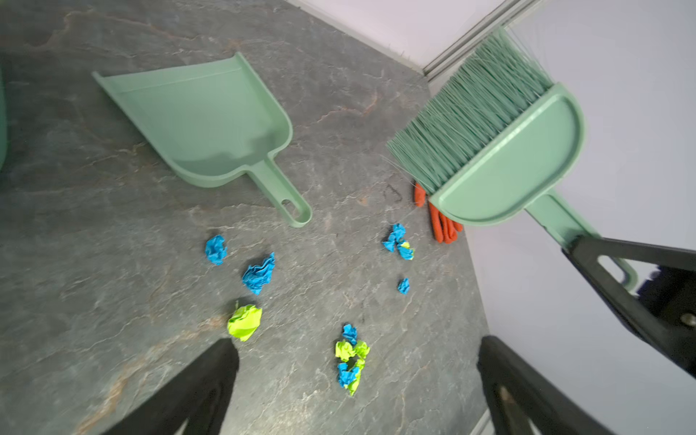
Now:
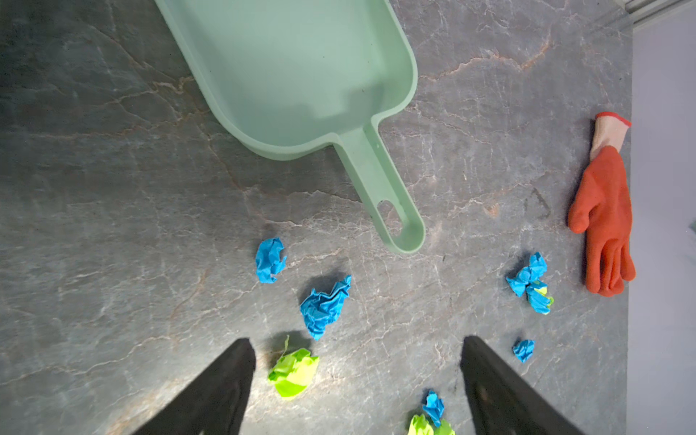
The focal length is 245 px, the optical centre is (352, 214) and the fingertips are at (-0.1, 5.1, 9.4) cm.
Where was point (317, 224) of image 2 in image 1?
[244, 225]
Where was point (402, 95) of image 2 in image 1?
[285, 137]
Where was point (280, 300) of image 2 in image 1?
[226, 278]
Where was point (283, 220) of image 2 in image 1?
[220, 226]
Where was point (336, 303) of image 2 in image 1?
[267, 270]
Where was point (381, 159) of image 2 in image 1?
[278, 176]
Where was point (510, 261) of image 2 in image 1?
[382, 231]
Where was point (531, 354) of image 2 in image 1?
[409, 288]
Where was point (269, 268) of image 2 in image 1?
[217, 254]
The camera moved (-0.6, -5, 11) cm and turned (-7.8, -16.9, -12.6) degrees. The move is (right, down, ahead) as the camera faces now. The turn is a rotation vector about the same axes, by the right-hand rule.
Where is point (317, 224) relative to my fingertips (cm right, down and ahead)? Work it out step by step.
Same point in image 1: (244, 225)
Lens distortion: small
With the camera's turn undone = (244, 225) rotated by (7.8, 16.9, 12.6) degrees = (325, 177)
Parallax in y = 177 - 224 = -47 px
Pixels from centre = 177 - 214 = -37 px
Depth = (focal length * move down - pixels from centre * move ahead) / parallax = (245 * (-5) - (-37) * 11) / (-47) = (-1225 - (-407)) / (-47) = -818 / (-47) = 17.4 cm
Right of the camera = (x - centre x) * depth / focal length = (317 - 352) * 17.4 / 245 = -2.5 cm
Down from the camera = (y - centre y) * depth / focal length = (224 - 214) * 17.4 / 245 = 0.7 cm
Offset = (right, down, depth) - fingertips = (-2.5, 0.7, 17.4) - (-0.1, 5.1, 9.4) = (-2.4, -4.4, 8.0) cm
Is that point where the fingertips would close? no
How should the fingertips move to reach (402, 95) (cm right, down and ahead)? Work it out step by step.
Same point in image 1: (285, 137)
Lens distortion: small, but non-square pixels can throw off triangulation
Depth by eye ~ 17.3 cm
Right of the camera ~ 3.6 cm
Down from the camera ~ -7.9 cm
Offset = (right, down, depth) - fingertips = (3.6, -7.9, 17.3) - (-0.1, 5.1, 9.4) = (3.7, -13.0, 7.9) cm
Is that point where the fingertips would close? no
